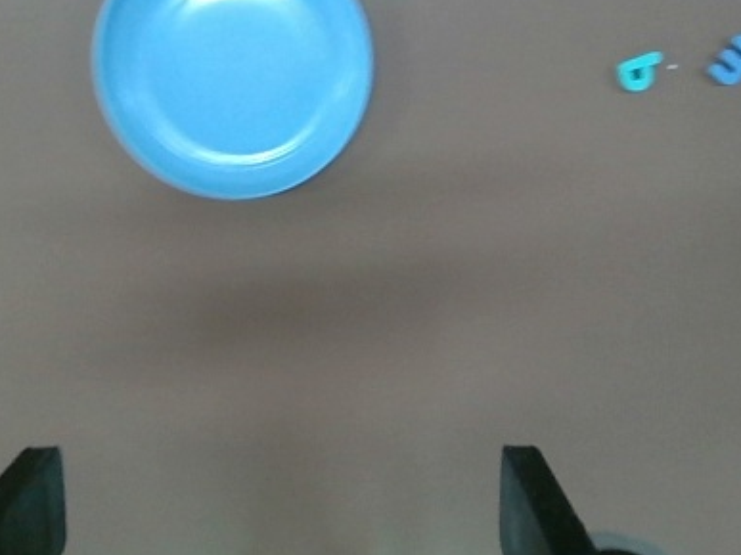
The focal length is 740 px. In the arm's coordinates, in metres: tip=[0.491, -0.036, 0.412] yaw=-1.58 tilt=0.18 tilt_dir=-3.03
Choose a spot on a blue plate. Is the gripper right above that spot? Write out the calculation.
Blue plate: pixel (234, 48)
Going straight down, the gripper lands at: (305, 122)
Error right in the picture ≈ -0.052 m
Error up in the picture ≈ 0.057 m
Picture right, in the arm's axes = (cos(yaw), sin(yaw)) = (cos(-1.58), sin(-1.58)) = (-0.009, -1.000)
Picture up, in the arm's axes = (-sin(yaw), cos(yaw)) = (1.000, -0.009)
Move = error right × picture right + error up × picture up = -0.052 × (-0.009, -1.000) + 0.057 × (1.000, -0.009) = (0.057, 0.051) m
Target = tip + move = (0.491, -0.036) + (0.057, 0.051) = (0.548, 0.015) m
Length of the move = √(0.057² + 0.051²) = 0.076 m
Lined up (within 0.02 m)? 0.076 ≥ 0.02, so no
